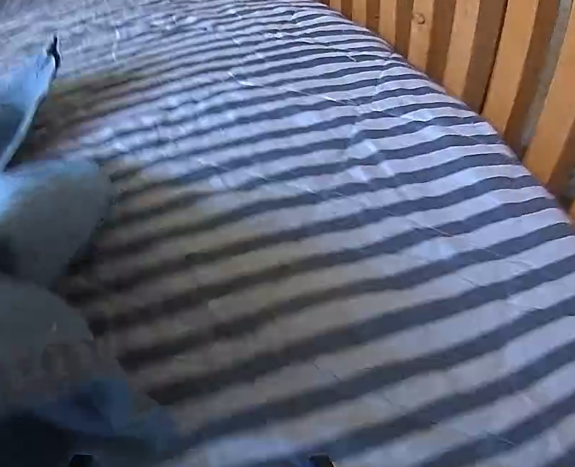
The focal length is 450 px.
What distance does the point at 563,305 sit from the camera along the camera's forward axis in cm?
17.4

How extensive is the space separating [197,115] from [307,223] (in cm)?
11.6

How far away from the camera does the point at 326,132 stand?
257mm

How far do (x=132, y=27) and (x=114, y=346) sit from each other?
36.3 centimetres

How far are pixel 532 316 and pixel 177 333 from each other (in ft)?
0.487

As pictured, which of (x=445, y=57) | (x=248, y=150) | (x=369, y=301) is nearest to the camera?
(x=369, y=301)

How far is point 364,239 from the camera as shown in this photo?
196 millimetres

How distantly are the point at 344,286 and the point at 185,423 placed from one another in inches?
3.20

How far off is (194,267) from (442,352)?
0.105 m

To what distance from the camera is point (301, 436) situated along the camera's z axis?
0.135 meters

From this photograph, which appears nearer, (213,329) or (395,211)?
(213,329)

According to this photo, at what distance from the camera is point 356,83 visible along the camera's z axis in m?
0.305

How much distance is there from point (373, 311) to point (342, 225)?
47 millimetres

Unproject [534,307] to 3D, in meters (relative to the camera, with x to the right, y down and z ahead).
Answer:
(0.109, 0.024, 0.173)

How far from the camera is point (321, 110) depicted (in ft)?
0.899

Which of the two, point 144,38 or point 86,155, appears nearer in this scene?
point 86,155

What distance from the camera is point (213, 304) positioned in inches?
6.70

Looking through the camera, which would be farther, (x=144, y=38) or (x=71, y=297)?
(x=144, y=38)

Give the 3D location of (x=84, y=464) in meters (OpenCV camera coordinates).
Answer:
(-0.048, 0.055, 0.089)

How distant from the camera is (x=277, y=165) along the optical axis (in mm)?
233

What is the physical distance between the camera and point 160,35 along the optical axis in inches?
14.82

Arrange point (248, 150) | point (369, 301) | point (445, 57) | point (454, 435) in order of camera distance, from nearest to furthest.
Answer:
point (454, 435) → point (369, 301) → point (248, 150) → point (445, 57)

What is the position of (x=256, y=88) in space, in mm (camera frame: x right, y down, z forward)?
(-17, -100, 295)
